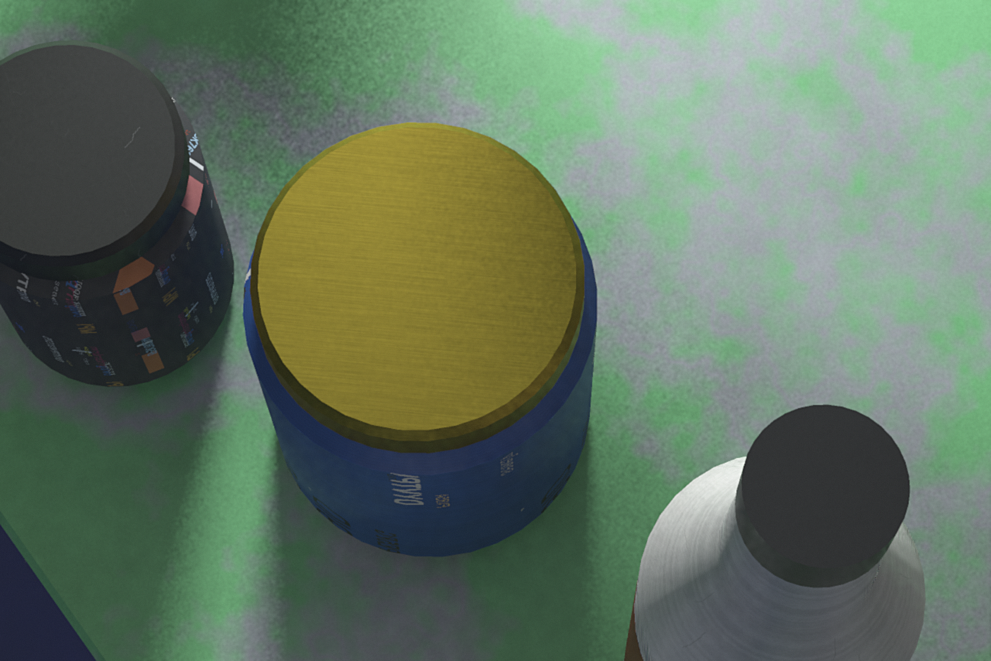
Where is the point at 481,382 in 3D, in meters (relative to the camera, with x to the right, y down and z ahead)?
(-0.003, 0.012, 0.641)

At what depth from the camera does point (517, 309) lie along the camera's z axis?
64.5 centimetres

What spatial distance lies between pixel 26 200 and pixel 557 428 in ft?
0.441

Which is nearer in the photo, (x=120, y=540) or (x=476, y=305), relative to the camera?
(x=476, y=305)

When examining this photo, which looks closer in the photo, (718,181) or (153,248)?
(153,248)

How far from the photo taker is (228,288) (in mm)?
753

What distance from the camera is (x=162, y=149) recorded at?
2.197ft

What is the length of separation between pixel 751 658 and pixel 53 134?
0.704ft

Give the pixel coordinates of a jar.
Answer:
(105, 217)

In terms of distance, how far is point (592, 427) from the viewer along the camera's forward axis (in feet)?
2.474

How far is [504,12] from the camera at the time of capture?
0.788 m

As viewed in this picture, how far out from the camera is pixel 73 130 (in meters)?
0.671

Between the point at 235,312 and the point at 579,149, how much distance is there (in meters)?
0.102

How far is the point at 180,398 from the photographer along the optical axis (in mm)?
758

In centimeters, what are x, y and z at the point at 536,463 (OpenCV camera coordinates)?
(1.0, 3.2, 68.6)

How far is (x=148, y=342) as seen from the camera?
2.374 ft

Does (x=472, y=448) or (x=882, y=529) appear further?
(x=472, y=448)

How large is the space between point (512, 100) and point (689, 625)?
238mm
